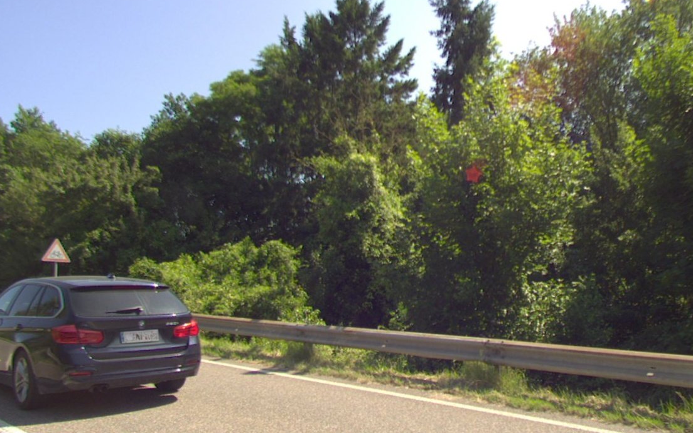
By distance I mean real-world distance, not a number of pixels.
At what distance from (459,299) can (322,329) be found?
3288 mm

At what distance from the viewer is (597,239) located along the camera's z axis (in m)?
16.4

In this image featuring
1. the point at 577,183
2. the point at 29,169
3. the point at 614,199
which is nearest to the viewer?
the point at 577,183

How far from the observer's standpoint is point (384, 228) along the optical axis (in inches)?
807

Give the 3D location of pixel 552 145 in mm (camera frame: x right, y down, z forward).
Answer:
(4240, -1423, 12613)

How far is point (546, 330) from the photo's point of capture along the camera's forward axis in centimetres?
1210

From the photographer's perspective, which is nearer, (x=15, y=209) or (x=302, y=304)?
(x=302, y=304)

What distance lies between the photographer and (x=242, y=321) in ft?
21.3

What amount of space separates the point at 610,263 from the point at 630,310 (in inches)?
97.1

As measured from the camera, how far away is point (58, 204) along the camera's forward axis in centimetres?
3449

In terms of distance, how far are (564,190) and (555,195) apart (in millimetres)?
671

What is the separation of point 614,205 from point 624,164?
1.35 meters

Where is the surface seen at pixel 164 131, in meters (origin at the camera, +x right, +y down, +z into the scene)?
(-11.31, -5.11, 41.00)

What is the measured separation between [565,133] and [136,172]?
94.1 ft

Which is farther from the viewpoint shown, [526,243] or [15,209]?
[15,209]

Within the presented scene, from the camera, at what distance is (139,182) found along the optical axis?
34796 mm

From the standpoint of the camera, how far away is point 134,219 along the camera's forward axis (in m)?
33.6

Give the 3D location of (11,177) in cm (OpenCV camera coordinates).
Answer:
(-2031, -226, 4073)

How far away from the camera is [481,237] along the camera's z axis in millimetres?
12663

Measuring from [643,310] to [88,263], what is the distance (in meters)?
26.6

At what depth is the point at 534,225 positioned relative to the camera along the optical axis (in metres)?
12.4

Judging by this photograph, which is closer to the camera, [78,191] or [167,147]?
[78,191]

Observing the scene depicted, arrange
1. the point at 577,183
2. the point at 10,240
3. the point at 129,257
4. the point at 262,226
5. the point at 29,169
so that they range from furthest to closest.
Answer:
1. the point at 29,169
2. the point at 10,240
3. the point at 262,226
4. the point at 129,257
5. the point at 577,183
